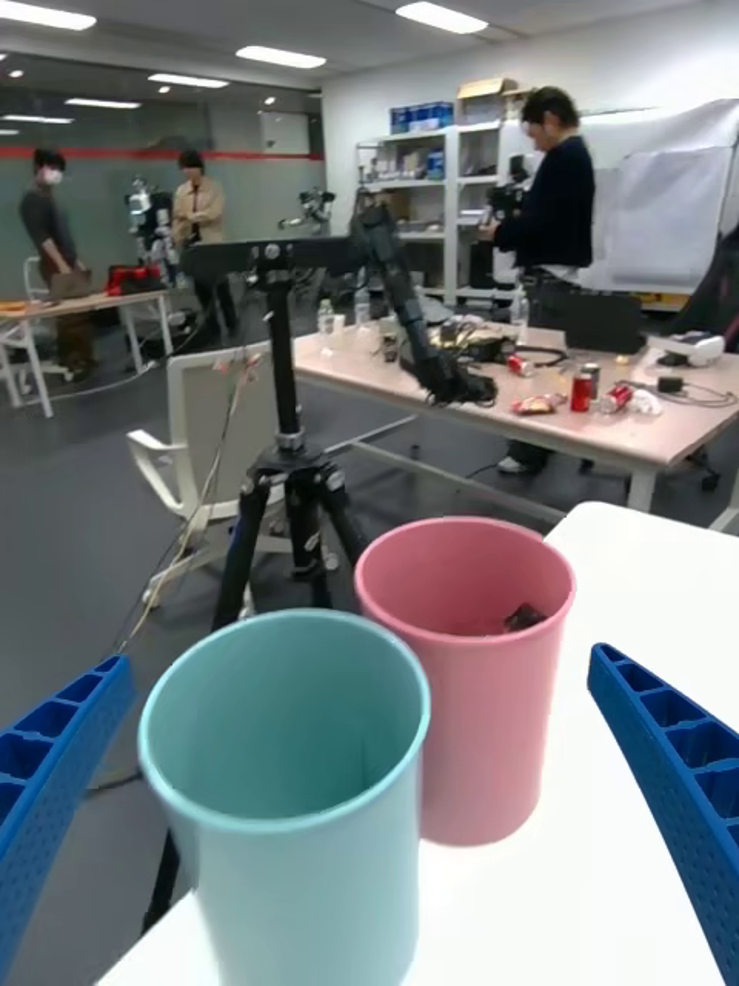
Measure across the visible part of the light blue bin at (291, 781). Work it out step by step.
True size ≈ 13.8 cm
Edges: (162, 798), (419, 798)
Apparent size = 419 - 162 = 257 px
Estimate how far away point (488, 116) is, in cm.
633.1
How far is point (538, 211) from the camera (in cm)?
276.3
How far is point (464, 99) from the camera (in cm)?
636.8
